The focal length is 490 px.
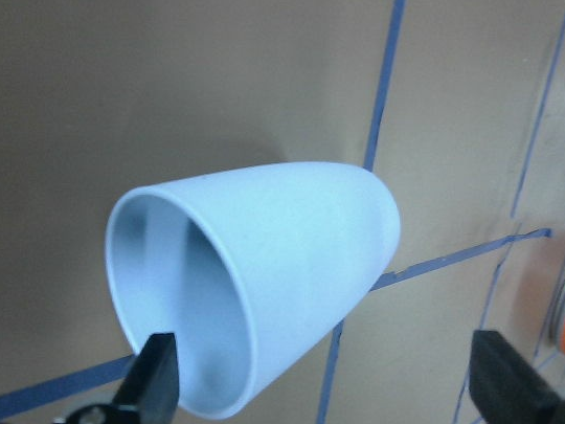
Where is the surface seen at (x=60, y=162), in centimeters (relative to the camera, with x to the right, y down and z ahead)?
(-7.4, -1.6, 16.4)

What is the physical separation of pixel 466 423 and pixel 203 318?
1.515 ft

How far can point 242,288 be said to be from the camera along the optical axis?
0.450ft

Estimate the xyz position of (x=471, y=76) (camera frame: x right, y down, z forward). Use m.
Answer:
(0.128, -0.092, 0.333)

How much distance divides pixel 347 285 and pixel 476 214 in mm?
258

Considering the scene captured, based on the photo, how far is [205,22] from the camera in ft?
0.614

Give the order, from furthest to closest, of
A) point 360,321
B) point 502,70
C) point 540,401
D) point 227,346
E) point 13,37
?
1. point 502,70
2. point 360,321
3. point 227,346
4. point 13,37
5. point 540,401

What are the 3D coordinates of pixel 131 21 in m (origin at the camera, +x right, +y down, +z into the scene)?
(-0.051, -0.065, 0.168)

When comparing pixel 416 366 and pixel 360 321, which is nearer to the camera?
pixel 360 321

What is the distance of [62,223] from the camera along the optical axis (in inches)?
6.69

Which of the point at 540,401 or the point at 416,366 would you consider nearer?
the point at 540,401

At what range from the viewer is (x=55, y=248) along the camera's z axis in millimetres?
171

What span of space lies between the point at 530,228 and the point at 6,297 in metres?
0.489

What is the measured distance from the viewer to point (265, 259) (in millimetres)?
147

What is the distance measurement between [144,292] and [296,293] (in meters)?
0.067

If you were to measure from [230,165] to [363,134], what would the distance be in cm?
9.1

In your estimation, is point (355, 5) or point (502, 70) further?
point (502, 70)

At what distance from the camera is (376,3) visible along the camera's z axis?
24.8 cm

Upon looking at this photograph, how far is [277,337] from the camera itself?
15.2 cm

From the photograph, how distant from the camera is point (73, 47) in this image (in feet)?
0.518

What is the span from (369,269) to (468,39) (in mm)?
197

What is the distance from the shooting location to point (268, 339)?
0.148m

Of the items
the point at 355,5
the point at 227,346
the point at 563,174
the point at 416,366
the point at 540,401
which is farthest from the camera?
the point at 563,174
